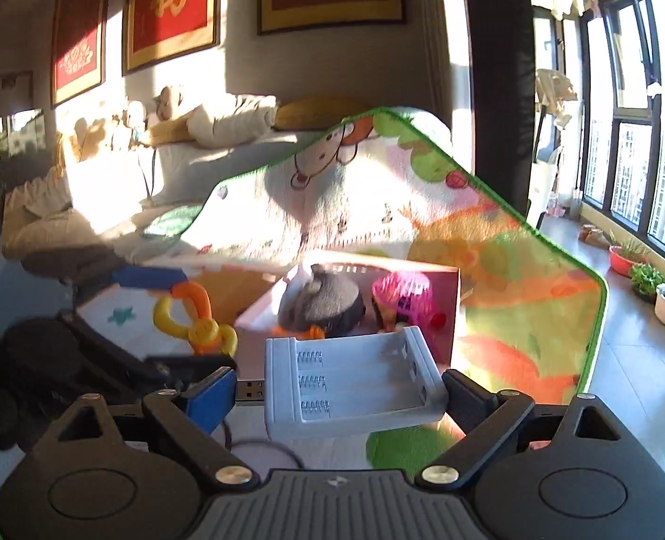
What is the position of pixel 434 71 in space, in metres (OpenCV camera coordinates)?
(0.333, -0.661, 0.989)

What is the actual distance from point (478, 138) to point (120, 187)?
1.760 m

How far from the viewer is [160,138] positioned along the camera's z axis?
1500 mm

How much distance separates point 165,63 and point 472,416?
2116 millimetres

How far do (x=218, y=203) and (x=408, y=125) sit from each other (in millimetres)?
590

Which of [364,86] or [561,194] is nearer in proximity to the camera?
[364,86]

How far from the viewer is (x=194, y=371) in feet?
0.532

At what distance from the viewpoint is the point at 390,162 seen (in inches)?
27.43

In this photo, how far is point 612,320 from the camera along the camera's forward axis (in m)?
1.296

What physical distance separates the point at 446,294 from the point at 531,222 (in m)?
1.289

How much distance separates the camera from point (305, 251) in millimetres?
761

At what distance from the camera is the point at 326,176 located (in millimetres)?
779

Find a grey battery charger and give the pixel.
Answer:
[351, 386]

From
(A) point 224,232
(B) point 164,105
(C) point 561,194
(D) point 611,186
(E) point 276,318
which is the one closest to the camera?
(E) point 276,318

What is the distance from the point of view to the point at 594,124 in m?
2.587

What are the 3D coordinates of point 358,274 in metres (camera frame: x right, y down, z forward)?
(0.033, 0.006, 0.449)

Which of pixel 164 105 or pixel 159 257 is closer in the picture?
pixel 159 257

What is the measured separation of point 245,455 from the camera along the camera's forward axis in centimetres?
25.2
